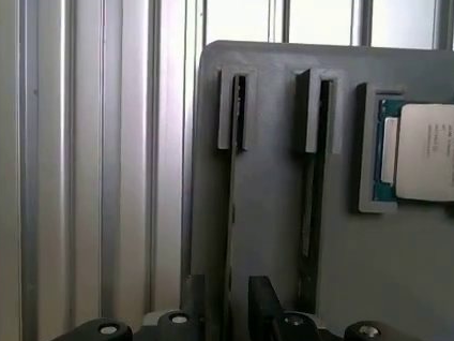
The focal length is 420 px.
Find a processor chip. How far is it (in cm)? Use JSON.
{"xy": [440, 157], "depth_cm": 18.3}
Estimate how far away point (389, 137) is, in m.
0.18
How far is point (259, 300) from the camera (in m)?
0.13
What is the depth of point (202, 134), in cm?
20.1
